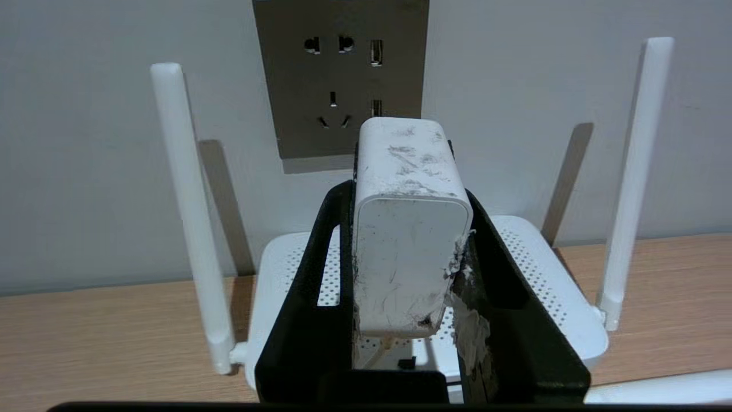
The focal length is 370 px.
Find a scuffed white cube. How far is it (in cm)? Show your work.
Position in the image: (409, 229)
Edges: (353, 226), (471, 231)
Apparent size = √((471 - 353)² + (231 - 226)²) = 118 px
True size ≈ 2.9 cm
Distance from the camera = focal length × true size / apparent size = 370 × 2.9 / 118 = 9.1 cm
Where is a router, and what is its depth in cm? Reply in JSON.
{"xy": [549, 269], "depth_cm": 25.1}
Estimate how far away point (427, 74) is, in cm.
21.9
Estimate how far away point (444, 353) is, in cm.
21.3
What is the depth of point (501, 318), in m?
0.076
